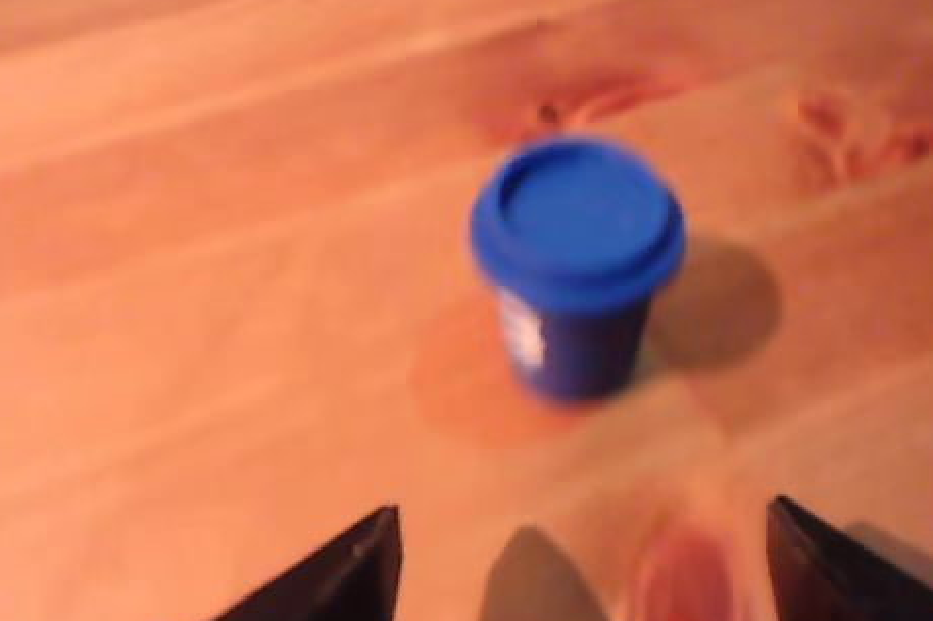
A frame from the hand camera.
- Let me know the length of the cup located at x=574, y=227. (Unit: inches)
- Roughly 1.9 inches at its longest.
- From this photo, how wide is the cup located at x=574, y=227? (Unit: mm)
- Something like 32 millimeters.
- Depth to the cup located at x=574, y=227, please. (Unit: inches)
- 5.9 inches from the camera.
